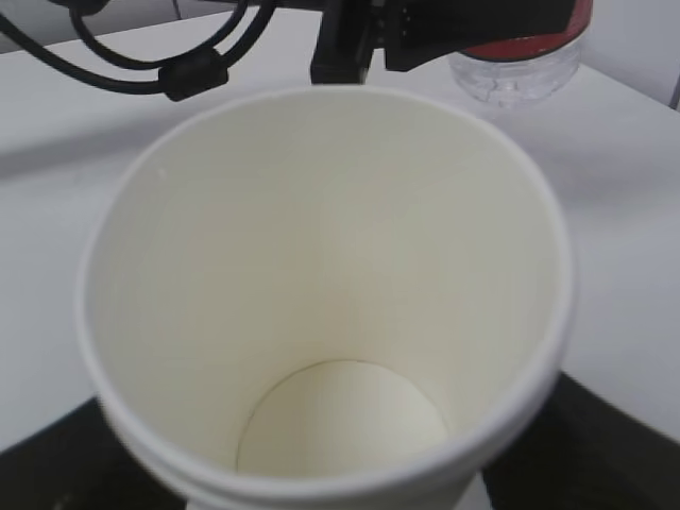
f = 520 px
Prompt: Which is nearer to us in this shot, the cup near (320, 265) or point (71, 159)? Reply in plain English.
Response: The cup near (320, 265) is the nearer one.

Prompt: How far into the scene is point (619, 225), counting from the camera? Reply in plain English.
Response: About 297 mm from the camera.

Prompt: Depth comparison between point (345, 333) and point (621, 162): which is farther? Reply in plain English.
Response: Point (621, 162), I'd say.

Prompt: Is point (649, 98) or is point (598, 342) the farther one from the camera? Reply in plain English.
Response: Point (649, 98), it's more distant.

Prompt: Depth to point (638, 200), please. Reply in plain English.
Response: Around 312 mm.

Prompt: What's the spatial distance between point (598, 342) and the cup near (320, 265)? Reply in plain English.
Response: It comes to 163 mm.

